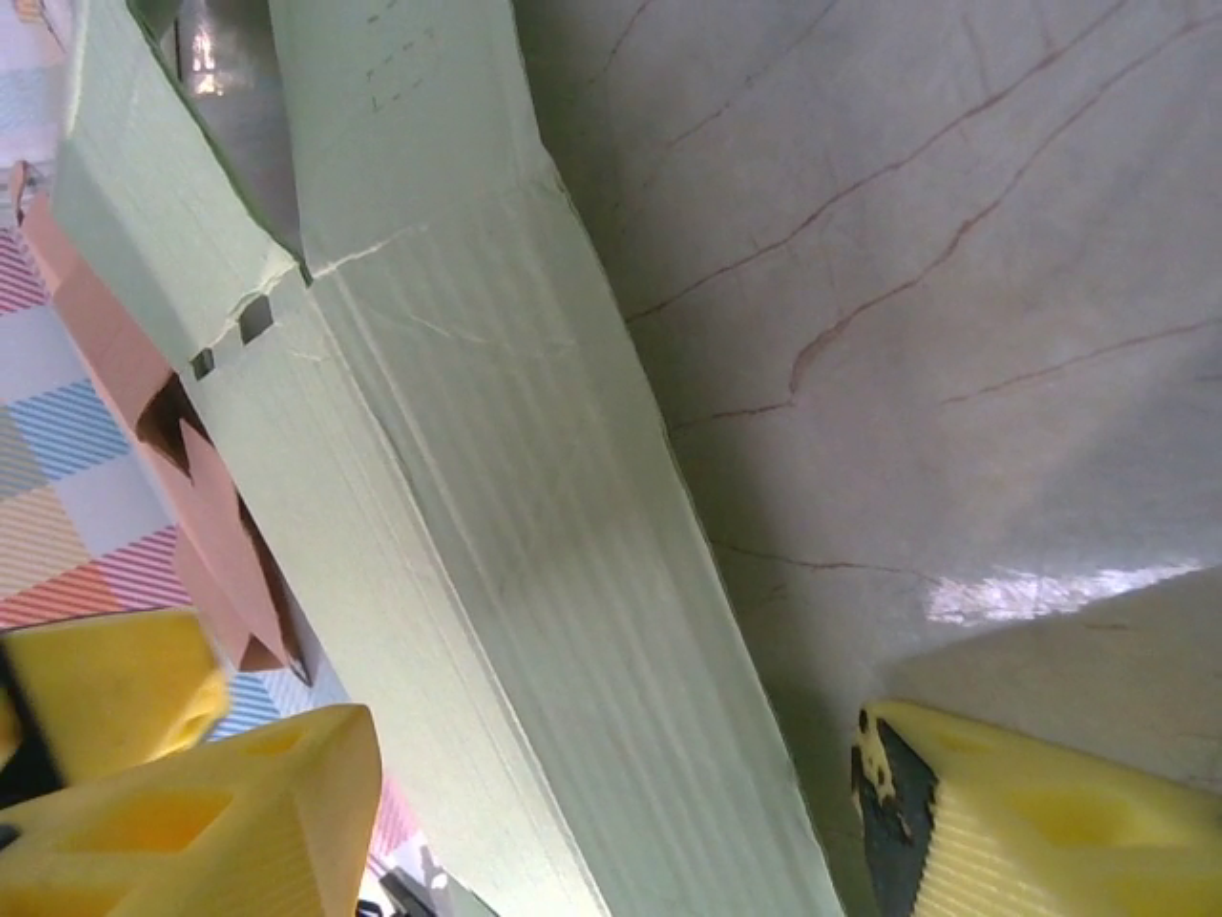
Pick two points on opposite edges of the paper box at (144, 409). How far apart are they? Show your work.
True span ≈ 32.3 cm
Endpoints: (35, 197), (277, 668)
Apparent span = sqrt((277 - 35)^2 + (668 - 197)^2) = 530 px
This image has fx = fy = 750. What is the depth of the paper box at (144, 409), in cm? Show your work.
Depth = focal length * true span / apparent span = 750 * 32.3 / 530 = 45.7 cm
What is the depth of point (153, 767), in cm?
7.4
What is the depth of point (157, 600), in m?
0.773
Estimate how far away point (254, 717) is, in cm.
78.0
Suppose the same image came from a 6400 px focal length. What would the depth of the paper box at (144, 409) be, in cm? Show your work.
Depth = focal length * true span / apparent span = 6400 * 32.3 / 530 = 390.0 cm
